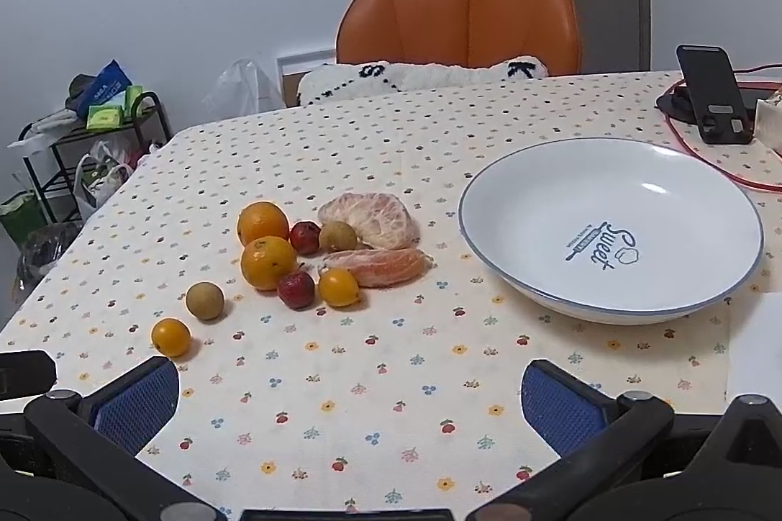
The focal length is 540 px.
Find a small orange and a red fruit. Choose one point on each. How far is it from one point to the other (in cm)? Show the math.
Small orange: pixel (261, 217), depth ≈ 39.6 cm
Red fruit: pixel (305, 234), depth ≈ 39.7 cm
Offset across the image ≈ 3.5 cm
Depth offset = 39.7 − 39.6 = 0.1 cm
Distance = √(offset across the image² + depth offset²) = √(3.5² + 0.1²) = 3.5 cm
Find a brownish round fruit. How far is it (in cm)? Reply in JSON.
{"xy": [206, 298], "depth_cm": 35.2}
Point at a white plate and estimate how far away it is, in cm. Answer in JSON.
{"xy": [609, 230], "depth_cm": 34.9}
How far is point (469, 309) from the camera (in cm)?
32.2
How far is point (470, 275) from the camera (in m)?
0.350
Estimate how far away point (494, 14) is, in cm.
88.7
